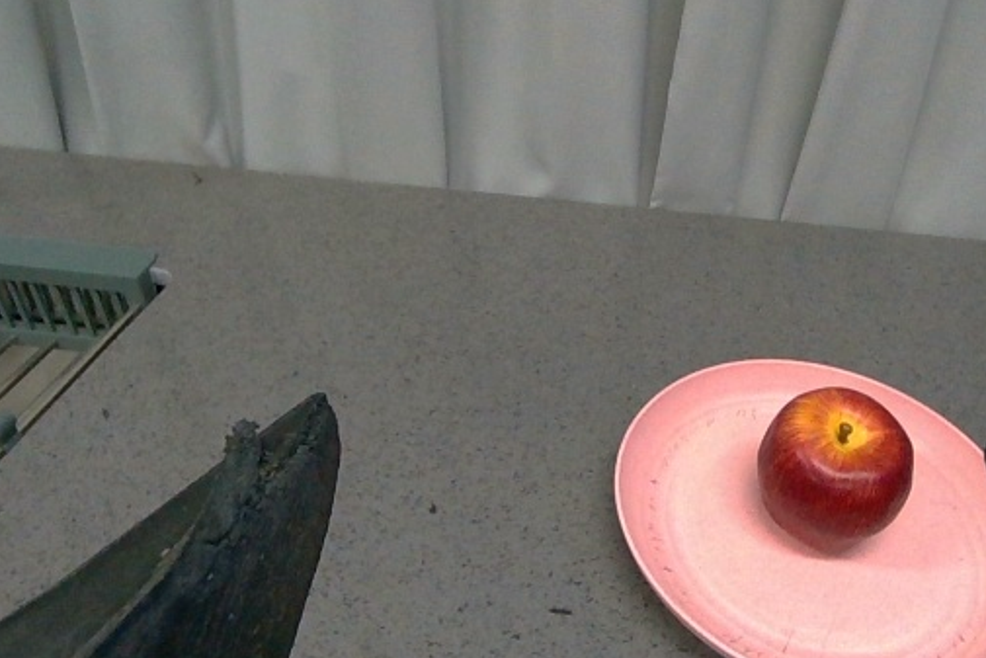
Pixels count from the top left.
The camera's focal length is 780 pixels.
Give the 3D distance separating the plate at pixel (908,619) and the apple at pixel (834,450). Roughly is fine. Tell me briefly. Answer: Just about 9 cm.
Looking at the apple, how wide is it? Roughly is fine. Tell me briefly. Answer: I'd say 7 cm.
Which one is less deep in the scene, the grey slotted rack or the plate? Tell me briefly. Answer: Closer: the plate
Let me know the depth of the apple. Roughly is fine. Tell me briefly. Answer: I'd say 39 cm.
